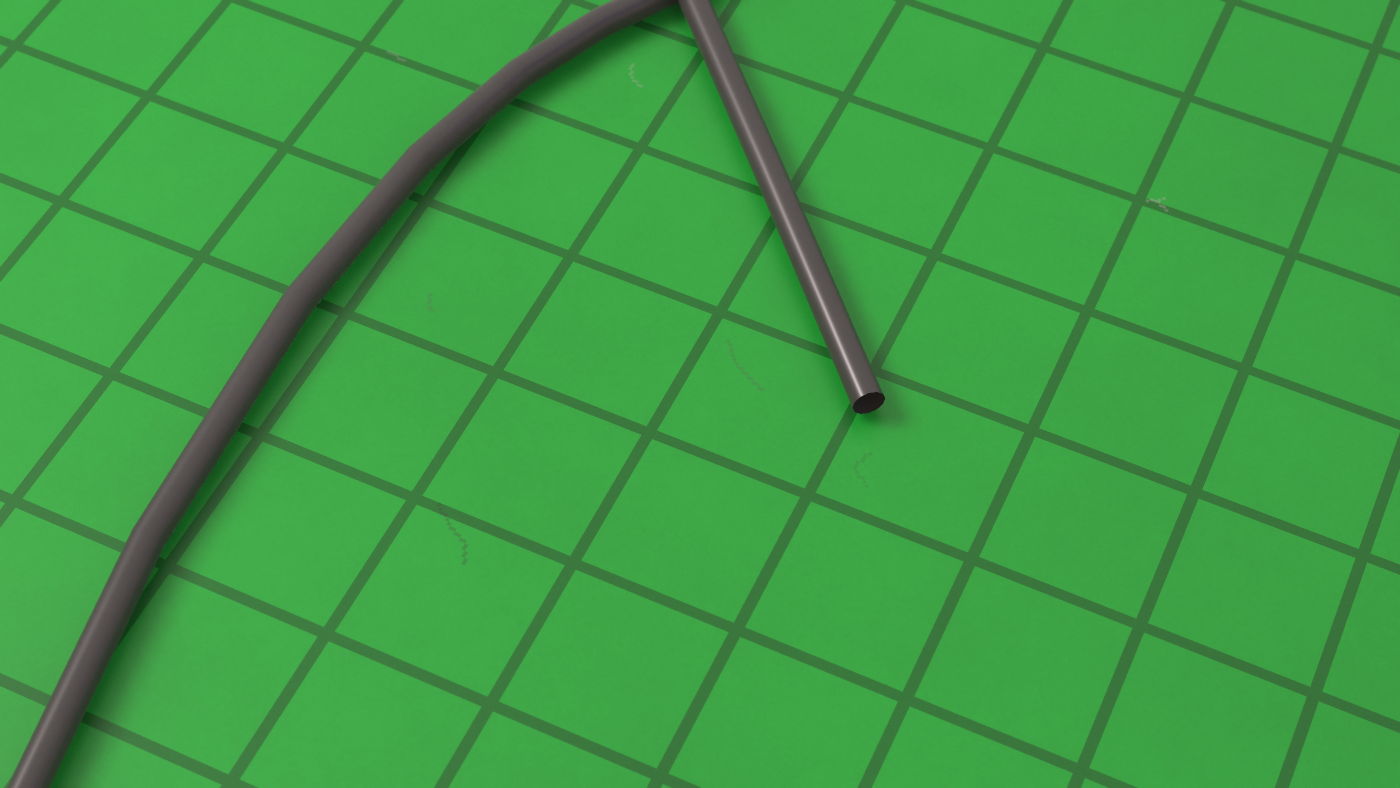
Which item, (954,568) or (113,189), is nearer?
(954,568)

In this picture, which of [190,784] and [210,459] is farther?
[210,459]

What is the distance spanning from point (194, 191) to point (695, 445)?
0.096m

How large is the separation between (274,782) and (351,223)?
0.098m

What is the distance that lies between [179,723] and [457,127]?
116 mm

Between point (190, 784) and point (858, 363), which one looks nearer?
point (190, 784)

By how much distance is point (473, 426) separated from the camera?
383 millimetres

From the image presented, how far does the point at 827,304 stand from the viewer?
393mm

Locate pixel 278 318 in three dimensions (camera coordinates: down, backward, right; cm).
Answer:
(-1.2, -38.7, -6.6)

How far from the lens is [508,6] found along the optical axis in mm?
438

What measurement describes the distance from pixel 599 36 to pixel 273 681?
0.135 metres

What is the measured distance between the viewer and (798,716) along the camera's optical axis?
0.354m

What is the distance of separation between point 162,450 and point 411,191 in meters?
0.062

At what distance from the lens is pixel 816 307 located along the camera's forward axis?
15.53 inches

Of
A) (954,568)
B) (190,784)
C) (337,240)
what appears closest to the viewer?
(190,784)

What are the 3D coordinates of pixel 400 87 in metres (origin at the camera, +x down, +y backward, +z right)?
(-0.052, -0.425, -0.051)

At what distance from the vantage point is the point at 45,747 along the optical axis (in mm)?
341

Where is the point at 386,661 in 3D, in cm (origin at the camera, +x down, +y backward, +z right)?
(3.8, -35.7, -4.5)

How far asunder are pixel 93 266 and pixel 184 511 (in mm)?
53

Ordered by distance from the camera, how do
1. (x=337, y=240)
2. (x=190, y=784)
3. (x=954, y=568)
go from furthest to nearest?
(x=337, y=240), (x=954, y=568), (x=190, y=784)

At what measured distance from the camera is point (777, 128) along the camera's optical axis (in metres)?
0.423

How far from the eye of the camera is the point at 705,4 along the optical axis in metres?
0.433

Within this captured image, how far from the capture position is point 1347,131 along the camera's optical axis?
1.404 ft
